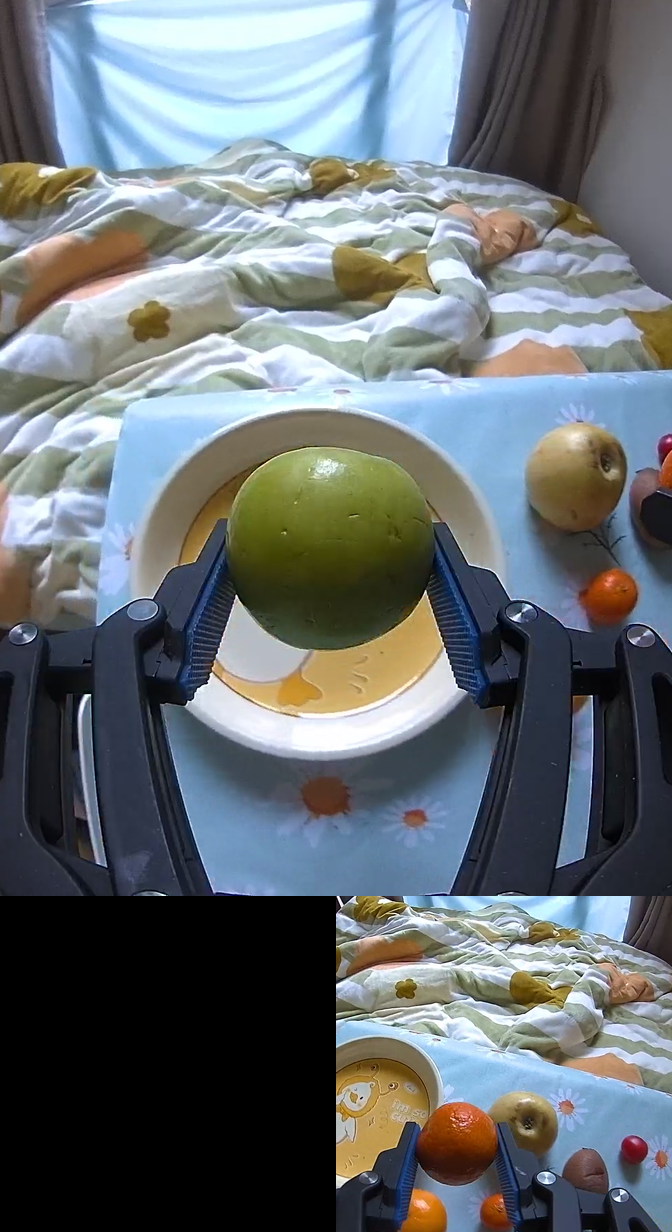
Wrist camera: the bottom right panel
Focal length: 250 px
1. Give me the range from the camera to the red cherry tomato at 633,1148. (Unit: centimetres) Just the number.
24.2
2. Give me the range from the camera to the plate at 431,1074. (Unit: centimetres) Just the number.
27.0
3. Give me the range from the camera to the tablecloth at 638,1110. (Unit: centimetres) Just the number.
29.6
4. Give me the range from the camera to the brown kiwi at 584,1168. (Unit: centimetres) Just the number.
21.6
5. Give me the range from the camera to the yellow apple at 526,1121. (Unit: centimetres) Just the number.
22.0
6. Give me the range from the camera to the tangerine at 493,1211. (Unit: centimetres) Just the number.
19.1
